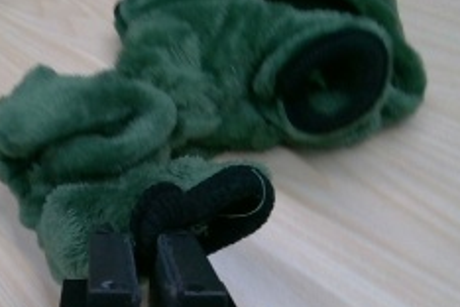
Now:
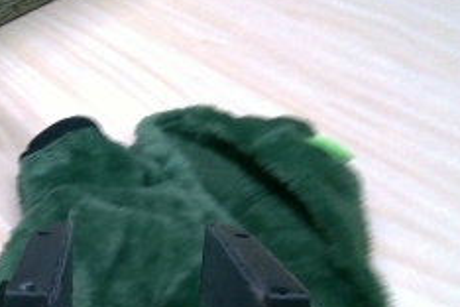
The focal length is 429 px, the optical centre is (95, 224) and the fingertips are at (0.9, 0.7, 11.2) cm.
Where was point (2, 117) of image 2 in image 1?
out of view
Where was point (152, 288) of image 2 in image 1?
[254, 35]
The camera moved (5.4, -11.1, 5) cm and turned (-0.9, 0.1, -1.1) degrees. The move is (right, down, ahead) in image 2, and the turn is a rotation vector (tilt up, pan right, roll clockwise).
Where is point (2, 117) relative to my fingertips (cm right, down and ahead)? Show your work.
Match in image 1: out of view, so can't triangulate
Depth ≈ 27.8 cm
Right of the camera = (x - centre x) * depth / focal length = (2 - 95) * 27.8 / 429 = -6.0 cm
Down from the camera = (y - centre y) * depth / focal length = (117 - 224) * 27.8 / 429 = -6.9 cm
Offset = (right, down, depth) - fingertips = (-6.0, -6.9, 27.8) - (0.9, 0.7, 11.2) = (-6.9, -7.6, 16.6) cm
Between the fingers? no
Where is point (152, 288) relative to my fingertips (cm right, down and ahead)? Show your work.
Match in image 1: (254, 35)
Lens distortion: small
With the camera's turn undone = (254, 35) rotated by (0.9, -0.1, 1.1) degrees = (258, 30)
Shift in y = 30 - 288 = -258 px
Pixels from centre = 30 - 224 = -194 px
Depth = (focal length * move down - pixels from centre * move ahead) / shift = (429 * (-11.1) - (-194) * 5) / (-258) = (-4761.9 - (-970)) / (-258) = -3791.9 / (-258) = 14.7 cm
Right of the camera = (x - centre x) * depth / focal length = (152 - 95) * 14.7 / 429 = 2.0 cm
Down from the camera = (y - centre y) * depth / focal length = (288 - 224) * 14.7 / 429 = 2.2 cm
Offset = (right, down, depth) - fingertips = (2.0, 2.2, 14.7) - (0.9, 0.7, 11.2) = (1.1, 1.5, 3.5) cm
Between the fingers? no
